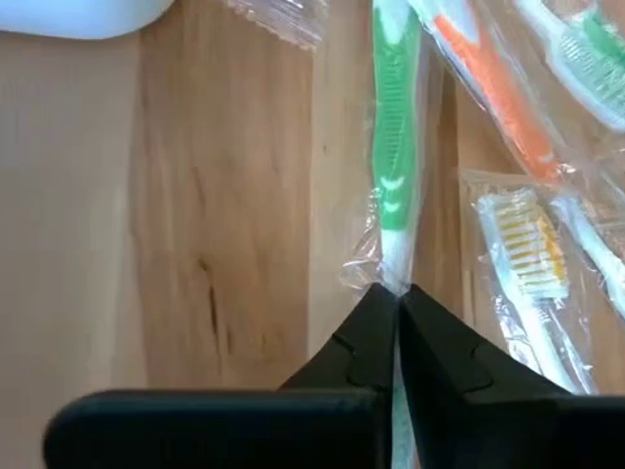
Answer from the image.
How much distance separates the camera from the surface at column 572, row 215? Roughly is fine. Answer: The depth is 0.11 m.
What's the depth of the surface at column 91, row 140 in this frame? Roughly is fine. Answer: I'd estimate 0.10 m.
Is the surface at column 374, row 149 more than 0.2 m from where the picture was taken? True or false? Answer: false
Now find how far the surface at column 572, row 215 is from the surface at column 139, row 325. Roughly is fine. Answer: It's about 0.11 m.
